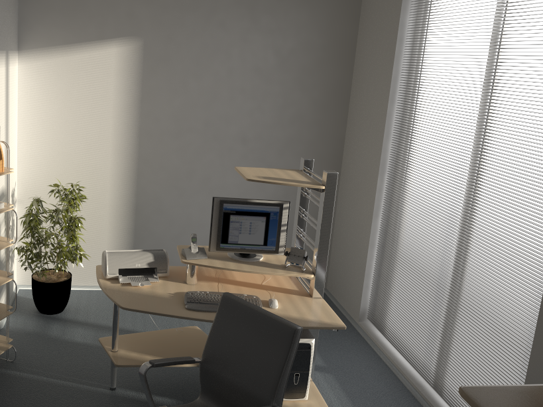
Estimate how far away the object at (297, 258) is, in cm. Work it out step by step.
Edges: (303, 248), (303, 271)
Real size ≈ 14.7 cm
Size in pixels = 271 - 248 = 23 px
Focal length ≈ 590 px
Distance from the camera = focal length * real size / size in pixels = 590 * 14.7 / 23 = 377.1 cm
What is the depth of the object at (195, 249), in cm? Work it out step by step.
Edges: (194, 233), (194, 259)
Real size ≈ 17.6 cm
Size in pixels = 259 - 233 = 26 px
Distance from the camera = focal length * real size / size in pixels = 590 * 17.6 / 26 = 399.4 cm
